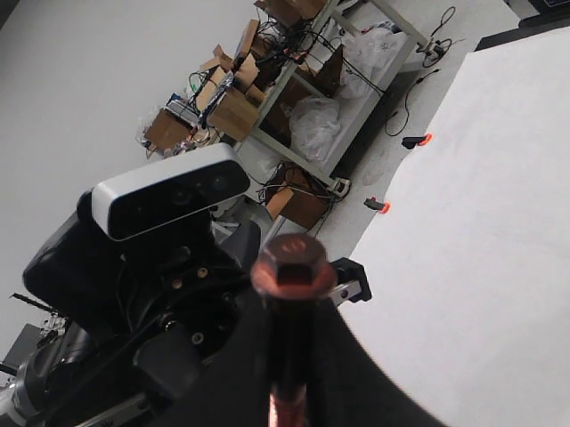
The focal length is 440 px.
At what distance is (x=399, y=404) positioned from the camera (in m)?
0.073

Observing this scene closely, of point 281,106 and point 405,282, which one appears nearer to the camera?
point 405,282

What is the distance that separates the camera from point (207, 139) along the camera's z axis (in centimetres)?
250.7

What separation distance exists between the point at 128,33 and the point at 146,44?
0.151 metres

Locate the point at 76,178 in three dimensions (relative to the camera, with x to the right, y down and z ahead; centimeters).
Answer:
(-160.3, -12.4, 329.5)

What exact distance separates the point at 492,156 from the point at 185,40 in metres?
3.101

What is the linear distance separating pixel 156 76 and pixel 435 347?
317.7 cm

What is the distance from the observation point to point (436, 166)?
24.37 inches

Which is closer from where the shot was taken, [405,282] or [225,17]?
[405,282]

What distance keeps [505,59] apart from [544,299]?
1.234 feet

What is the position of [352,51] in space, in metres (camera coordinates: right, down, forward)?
(0.331, -0.774, 2.364)

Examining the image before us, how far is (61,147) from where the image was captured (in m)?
3.249

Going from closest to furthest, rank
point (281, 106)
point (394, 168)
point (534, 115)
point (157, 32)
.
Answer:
1. point (534, 115)
2. point (394, 168)
3. point (281, 106)
4. point (157, 32)

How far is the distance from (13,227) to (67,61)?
1264mm

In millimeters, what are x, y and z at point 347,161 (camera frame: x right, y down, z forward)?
(316, -186, 2425)

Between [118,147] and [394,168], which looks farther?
[118,147]

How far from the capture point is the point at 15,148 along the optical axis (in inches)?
125.74

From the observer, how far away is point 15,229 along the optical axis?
3220mm

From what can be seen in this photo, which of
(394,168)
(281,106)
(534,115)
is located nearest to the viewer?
(534,115)

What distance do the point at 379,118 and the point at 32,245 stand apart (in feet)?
8.758

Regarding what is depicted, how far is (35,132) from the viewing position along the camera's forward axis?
3207 millimetres

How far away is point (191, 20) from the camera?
10.693 ft

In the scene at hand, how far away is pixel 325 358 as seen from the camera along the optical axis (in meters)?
0.088
